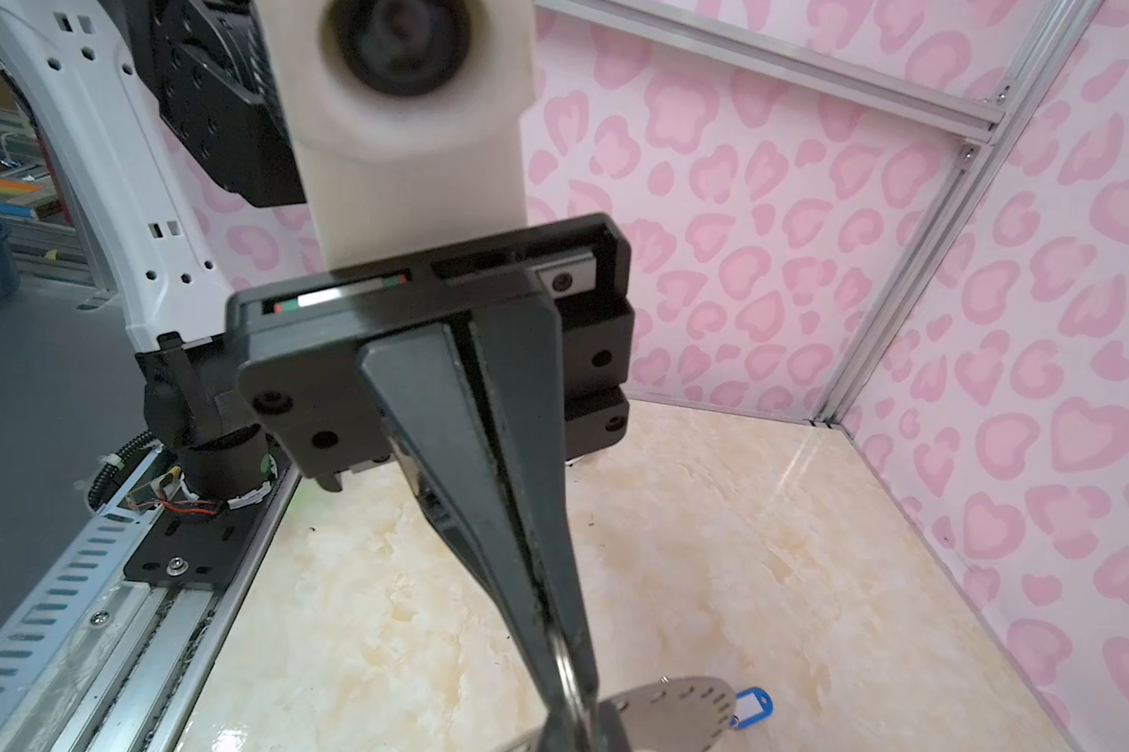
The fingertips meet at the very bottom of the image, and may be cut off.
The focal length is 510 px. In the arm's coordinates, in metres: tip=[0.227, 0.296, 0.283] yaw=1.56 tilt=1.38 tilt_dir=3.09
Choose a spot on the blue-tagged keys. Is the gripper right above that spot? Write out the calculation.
Blue-tagged keys: at (750, 706)
Spot straight below the gripper: below the image
Offset right in the image: about 0.202 m
Offset up in the image: about 0.158 m
Image right, in the arm's axes = (cos(yaw), sin(yaw)) = (cos(1.56), sin(1.56)) = (0.011, 1.000)
Image up, in the arm's axes = (-sin(yaw), cos(yaw)) = (-1.000, 0.011)
Move = offset right * image right + offset up * image up = 0.202 * (0.011, 1.000) + 0.158 * (-1.000, 0.011) = (-0.156, 0.204) m
Goal = tip + move = (0.227, 0.296) + (-0.156, 0.204) = (0.071, 0.500) m
Distance to move = sqrt((-0.156)^2 + 0.204^2) = 0.257 m
Lined up (within 0.02 m)? 0.257 >= 0.02, so no
